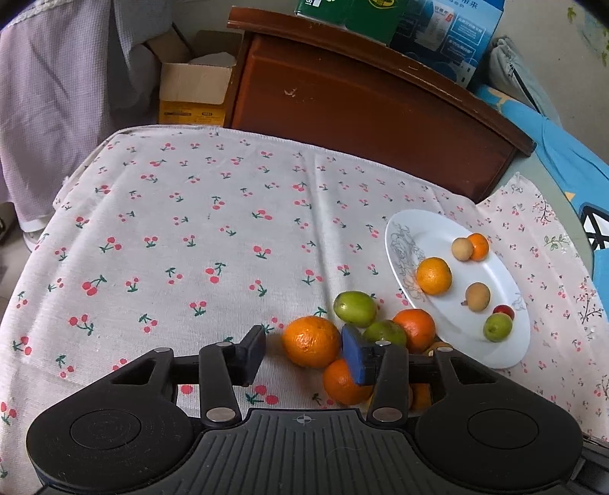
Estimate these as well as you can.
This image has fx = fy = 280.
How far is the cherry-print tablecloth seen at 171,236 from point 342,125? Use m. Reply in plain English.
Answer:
Straight-line distance, the cherry-print tablecloth seen at 171,236 to point 342,125: 0.265 m.
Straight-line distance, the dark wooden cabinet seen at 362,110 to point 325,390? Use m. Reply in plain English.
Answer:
The straight-line distance between the dark wooden cabinet seen at 362,110 and point 325,390 is 0.329 m.
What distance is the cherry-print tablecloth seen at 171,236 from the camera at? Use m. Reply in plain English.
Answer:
The cherry-print tablecloth seen at 171,236 lies at roughly 0.200 m from the camera.
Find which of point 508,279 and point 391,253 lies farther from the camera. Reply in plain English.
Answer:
Of the two, point 508,279 and point 391,253, the farther is point 508,279.
